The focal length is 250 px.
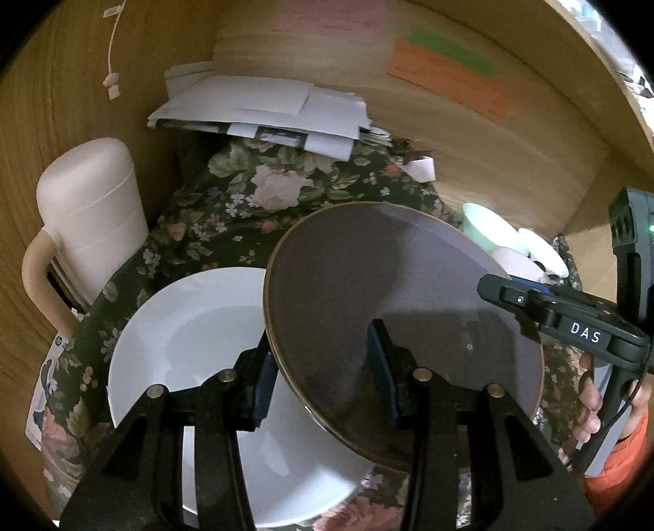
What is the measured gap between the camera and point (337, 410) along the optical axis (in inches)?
3.70

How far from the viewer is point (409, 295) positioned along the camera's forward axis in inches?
6.40

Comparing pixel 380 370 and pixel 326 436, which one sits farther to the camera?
pixel 326 436

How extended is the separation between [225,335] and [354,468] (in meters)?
0.133

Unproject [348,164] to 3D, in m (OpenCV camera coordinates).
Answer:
(0.023, -0.100, 0.241)

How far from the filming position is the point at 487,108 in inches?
10.68

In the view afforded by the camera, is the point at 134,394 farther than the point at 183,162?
No

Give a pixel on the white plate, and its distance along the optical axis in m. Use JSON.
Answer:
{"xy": [184, 327], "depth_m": 0.163}

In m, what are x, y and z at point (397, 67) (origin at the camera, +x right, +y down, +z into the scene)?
(0.097, -0.266, 0.256)

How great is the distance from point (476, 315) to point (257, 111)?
242mm

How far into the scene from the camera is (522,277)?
0.921 ft

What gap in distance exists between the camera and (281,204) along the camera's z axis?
25.3 cm

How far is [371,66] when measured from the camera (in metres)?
0.261

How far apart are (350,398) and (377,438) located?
0.023 meters

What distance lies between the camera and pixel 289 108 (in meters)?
0.195

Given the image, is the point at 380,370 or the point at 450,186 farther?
the point at 450,186

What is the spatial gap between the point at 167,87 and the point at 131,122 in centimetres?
7.1

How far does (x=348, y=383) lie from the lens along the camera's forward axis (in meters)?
0.108

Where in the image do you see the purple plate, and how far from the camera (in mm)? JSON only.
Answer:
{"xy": [388, 294], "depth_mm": 158}
